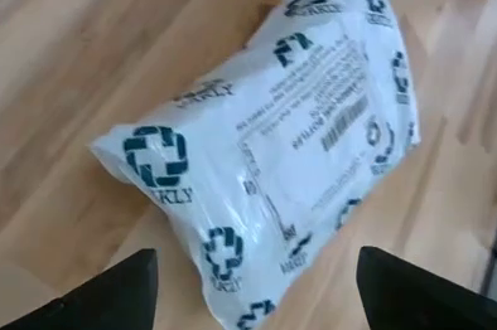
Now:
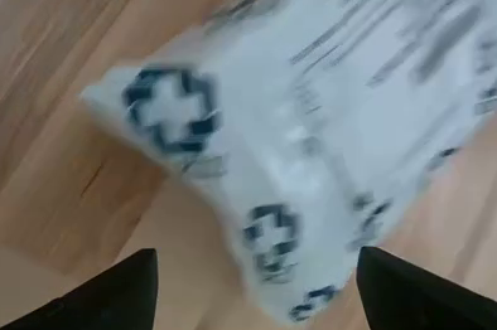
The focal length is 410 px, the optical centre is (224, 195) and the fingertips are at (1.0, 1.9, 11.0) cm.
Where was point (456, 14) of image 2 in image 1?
[350, 103]
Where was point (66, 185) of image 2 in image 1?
[64, 215]
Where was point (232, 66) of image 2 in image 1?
[198, 128]
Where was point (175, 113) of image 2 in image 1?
[161, 157]
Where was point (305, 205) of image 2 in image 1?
[247, 230]
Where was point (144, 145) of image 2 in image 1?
[136, 179]
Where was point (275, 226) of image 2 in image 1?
[226, 244]
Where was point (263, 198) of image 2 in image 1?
[217, 221]
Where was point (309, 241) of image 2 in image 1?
[250, 260]
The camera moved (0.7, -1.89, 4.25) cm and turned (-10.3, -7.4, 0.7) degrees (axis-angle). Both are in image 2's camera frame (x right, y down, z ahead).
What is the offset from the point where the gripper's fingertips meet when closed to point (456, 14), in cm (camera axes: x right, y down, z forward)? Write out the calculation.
In image 1: (350, 103)
Lens distortion: small
With the camera's turn undone = (350, 103) rotated by (10.3, 7.4, -0.7) degrees = (419, 12)
Parallax in x = 419 − 456 = -37 px
Pixels from centre = 419 − 224 = 195 px
Depth = (focal length × move right − pixels from centre × move ahead) / parallax = (410 × 0.7 − 195 × 4.25) / (-37) = (287 − 828.75) / (-37) = -541.75 / (-37) = 14.6 cm
Right of the camera = (x − centre x) × depth / focal length = (456 − 224) × 14.6 / 410 = 8.3 cm
Down from the camera = (y − centre y) × depth / focal length = (14 − 195) × 14.6 / 410 = -6.4 cm
From the fingertips = (right, down, depth) − fingertips = (8.3, -6.4, 14.6) − (1.0, 1.9, 11.0) = (7.3, -8.3, 3.6) cm
Would closing now pinch that exact spot? no
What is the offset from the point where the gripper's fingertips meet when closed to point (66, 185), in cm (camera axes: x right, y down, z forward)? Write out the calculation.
In image 1: (64, 215)
Lens distortion: small
With the camera's turn undone = (64, 215) rotated by (10.3, 7.4, -0.7) degrees = (121, 143)
Parallax in x = 121 − 66 = 55 px
Pixels from centre = 121 − 224 = -103 px
Depth = (focal length × move right − pixels from centre × move ahead) / parallax = (410 × 0.7 − (-103) × 4.25) / 55 = (287 − (-437.75)) / 55 = 724.75 / 55 = 13.2 cm
Right of the camera = (x − centre x) × depth / focal length = (66 − 224) × 13.2 / 410 = -5.1 cm
Down from the camera = (y − centre y) × depth / focal length = (185 − 195) × 13.2 / 410 = -0.3 cm
From the fingertips = (right, down, depth) − fingertips = (-5.1, -0.3, 13.2) − (1.0, 1.9, 11.0) = (-6.1, -2.2, 2.2) cm
Would closing now pinch that exact spot? no
